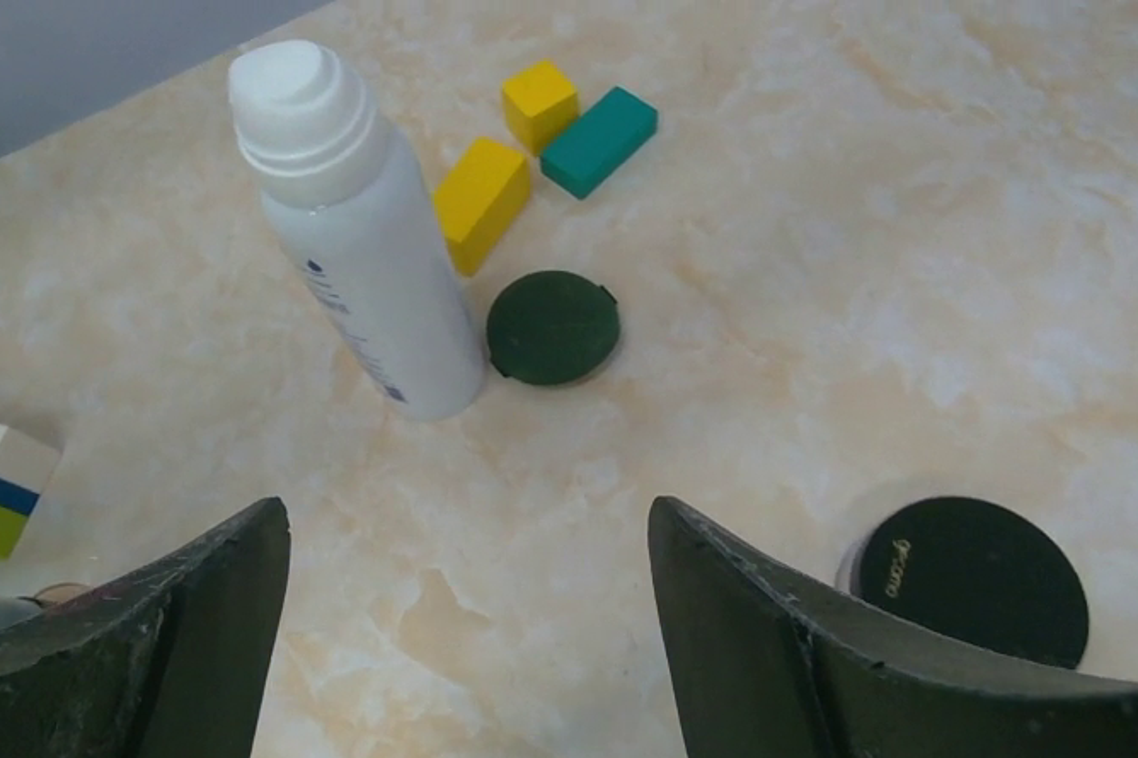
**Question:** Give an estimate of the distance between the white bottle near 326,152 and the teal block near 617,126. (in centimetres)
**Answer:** 19.1 cm

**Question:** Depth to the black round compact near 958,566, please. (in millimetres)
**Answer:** 219 mm

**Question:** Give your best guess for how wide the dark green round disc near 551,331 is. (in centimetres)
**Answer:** 5.2 cm

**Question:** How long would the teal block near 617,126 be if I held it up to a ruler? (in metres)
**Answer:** 0.053 m

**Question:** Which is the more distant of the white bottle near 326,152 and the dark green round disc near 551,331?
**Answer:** the dark green round disc

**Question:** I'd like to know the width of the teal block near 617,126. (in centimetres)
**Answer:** 2.7 cm

